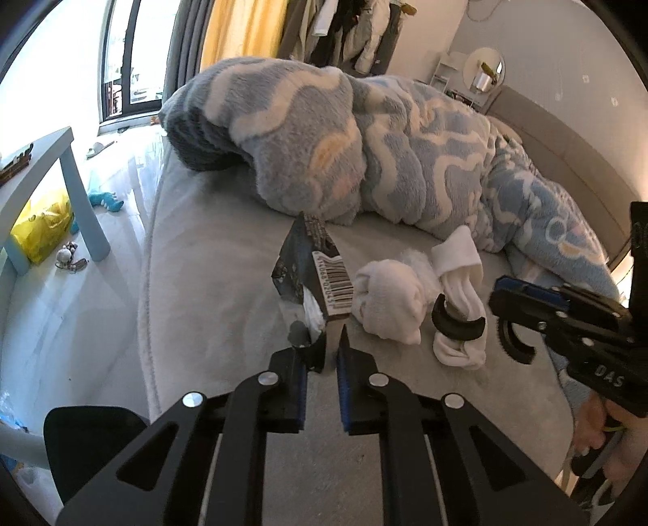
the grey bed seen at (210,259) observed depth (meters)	0.19
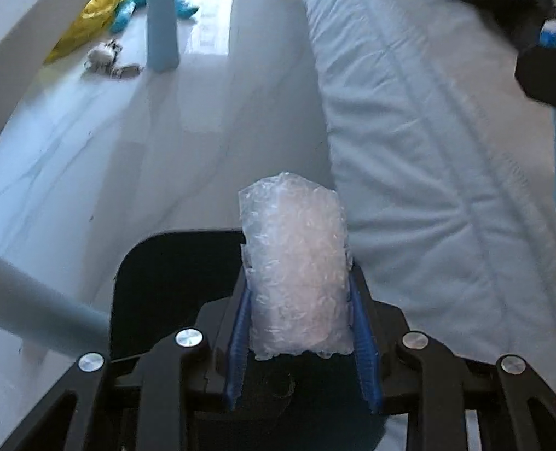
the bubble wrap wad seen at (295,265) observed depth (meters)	0.10
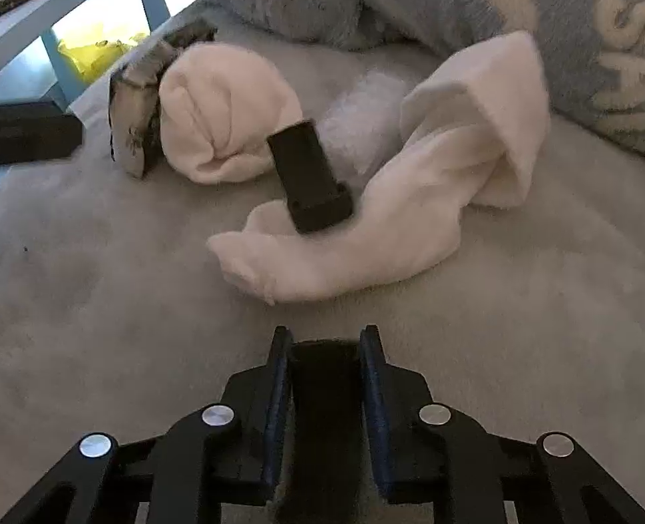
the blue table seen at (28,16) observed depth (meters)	0.42
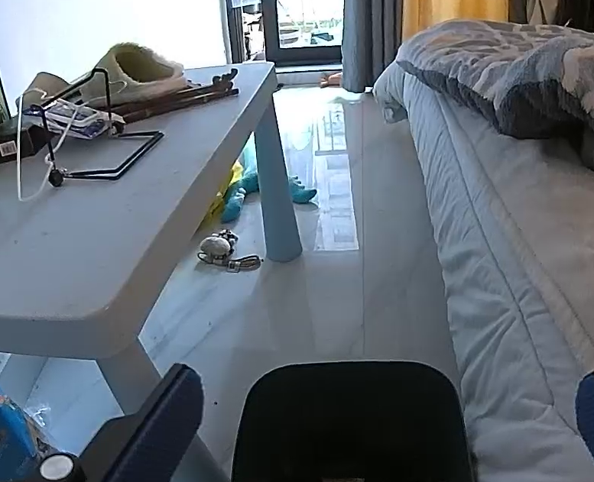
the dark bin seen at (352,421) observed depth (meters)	0.54
